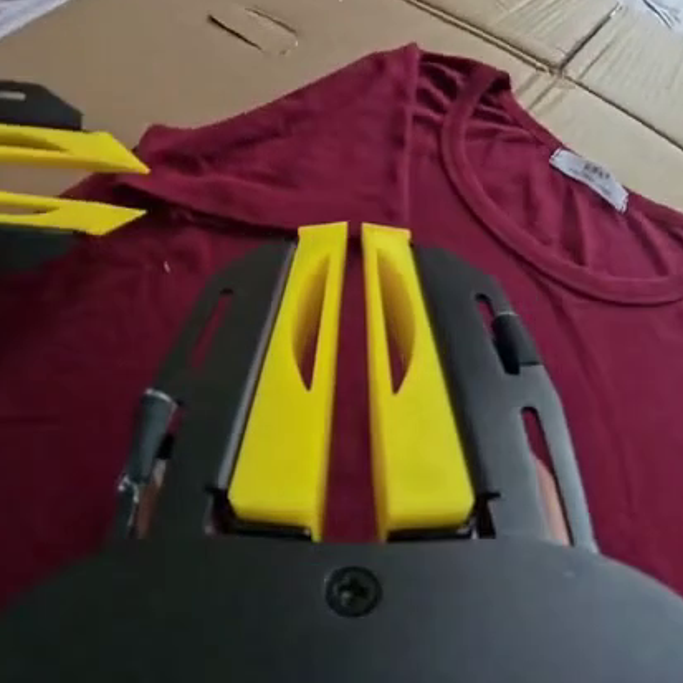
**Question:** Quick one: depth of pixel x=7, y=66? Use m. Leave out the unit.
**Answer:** 0.497

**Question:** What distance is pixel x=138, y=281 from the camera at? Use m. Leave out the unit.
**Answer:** 0.367

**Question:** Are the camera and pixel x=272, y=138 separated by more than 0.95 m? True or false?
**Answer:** false

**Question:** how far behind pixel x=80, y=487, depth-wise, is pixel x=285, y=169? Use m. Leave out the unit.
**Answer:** 0.108

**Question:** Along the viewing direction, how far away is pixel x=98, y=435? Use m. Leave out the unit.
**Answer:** 0.320

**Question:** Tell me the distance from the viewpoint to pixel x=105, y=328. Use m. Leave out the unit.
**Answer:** 0.354

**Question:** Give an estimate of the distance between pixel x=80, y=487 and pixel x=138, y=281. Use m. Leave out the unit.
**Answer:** 0.169

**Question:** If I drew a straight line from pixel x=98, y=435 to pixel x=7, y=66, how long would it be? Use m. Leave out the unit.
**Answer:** 0.582

